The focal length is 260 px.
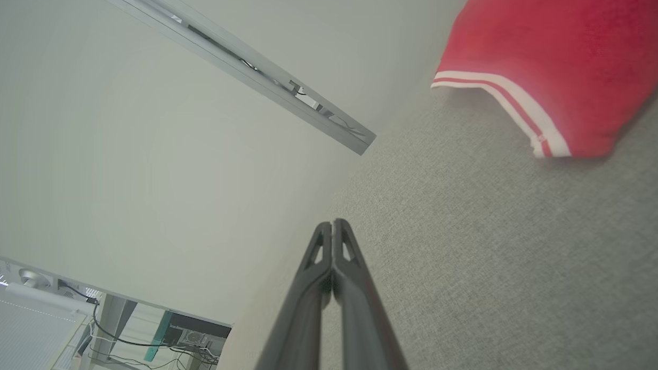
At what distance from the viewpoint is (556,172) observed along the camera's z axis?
147 mm

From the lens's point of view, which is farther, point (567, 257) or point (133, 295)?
point (133, 295)

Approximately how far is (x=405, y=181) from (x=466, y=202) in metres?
0.084

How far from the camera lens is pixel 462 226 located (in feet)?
0.595

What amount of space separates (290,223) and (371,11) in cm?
58.5

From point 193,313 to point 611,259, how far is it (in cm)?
124.6

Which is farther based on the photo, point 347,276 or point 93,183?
point 93,183

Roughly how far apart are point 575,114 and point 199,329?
169.1 centimetres

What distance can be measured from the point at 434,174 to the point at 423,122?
0.089 meters

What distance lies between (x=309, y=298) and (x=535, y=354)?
12.3cm

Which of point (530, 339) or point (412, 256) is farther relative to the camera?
point (412, 256)

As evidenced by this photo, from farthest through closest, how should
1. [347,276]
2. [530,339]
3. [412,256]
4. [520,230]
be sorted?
[412,256] > [520,230] > [530,339] > [347,276]

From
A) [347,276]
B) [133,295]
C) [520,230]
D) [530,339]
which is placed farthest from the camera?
[133,295]

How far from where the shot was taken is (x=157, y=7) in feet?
1.822

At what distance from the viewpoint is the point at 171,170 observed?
72.7 cm

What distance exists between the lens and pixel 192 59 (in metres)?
0.601

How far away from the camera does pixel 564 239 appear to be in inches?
5.01

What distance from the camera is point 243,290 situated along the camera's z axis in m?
0.978

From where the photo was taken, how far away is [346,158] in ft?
2.377

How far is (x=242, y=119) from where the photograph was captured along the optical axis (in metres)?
0.667

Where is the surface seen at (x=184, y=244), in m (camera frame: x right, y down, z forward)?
(-0.480, 0.200, 0.857)

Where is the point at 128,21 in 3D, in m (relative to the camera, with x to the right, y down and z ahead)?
(-0.422, -0.345, 0.560)

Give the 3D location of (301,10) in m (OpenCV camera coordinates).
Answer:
(-0.058, -0.358, 0.563)
